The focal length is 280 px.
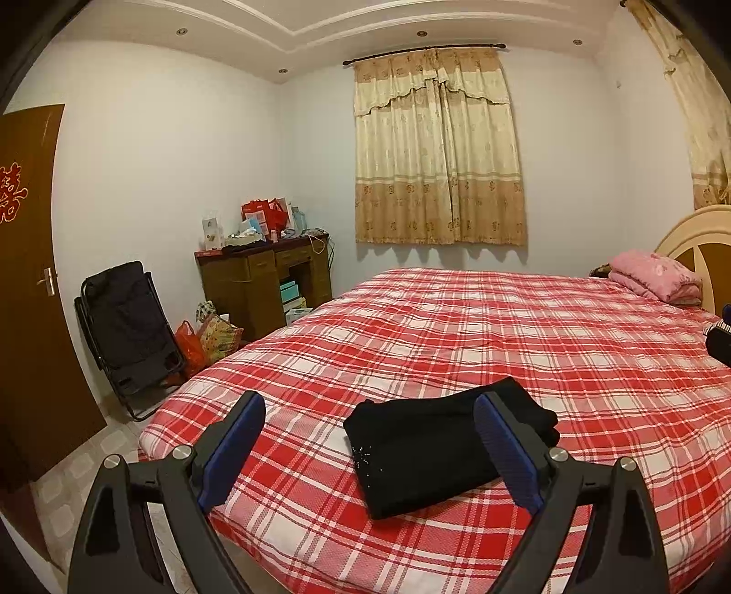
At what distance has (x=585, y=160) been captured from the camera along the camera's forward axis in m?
1.584

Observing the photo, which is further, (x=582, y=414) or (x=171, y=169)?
(x=171, y=169)

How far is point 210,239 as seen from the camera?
1.843 m

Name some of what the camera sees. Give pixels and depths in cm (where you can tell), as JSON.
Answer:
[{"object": "cluttered wooden desk", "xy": [269, 273], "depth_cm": 196.2}, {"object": "red plaid bed", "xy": [503, 328], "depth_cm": 72.3}, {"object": "brown door", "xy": [27, 273]}, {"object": "headboard", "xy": [685, 237]}, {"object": "black folding chair", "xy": [127, 328], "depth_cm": 120.8}, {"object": "pink folded blanket", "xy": [654, 273]}]

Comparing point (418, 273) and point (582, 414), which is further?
point (418, 273)

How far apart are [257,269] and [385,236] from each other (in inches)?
46.99

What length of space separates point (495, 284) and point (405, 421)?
1015 millimetres

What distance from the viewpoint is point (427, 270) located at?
1538mm

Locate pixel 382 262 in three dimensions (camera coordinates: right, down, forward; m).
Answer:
(0.137, -0.497, 2.637)

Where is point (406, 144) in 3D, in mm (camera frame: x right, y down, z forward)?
(341, -1505, 2137)

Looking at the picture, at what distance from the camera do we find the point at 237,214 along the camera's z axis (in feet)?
7.359

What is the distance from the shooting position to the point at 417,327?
0.763 meters

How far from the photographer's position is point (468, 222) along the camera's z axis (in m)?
2.174

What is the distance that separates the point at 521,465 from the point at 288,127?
3371 millimetres

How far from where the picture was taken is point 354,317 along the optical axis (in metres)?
0.801

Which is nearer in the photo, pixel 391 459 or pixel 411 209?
pixel 391 459

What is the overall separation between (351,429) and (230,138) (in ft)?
9.040

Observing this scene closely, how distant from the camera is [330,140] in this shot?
2416mm
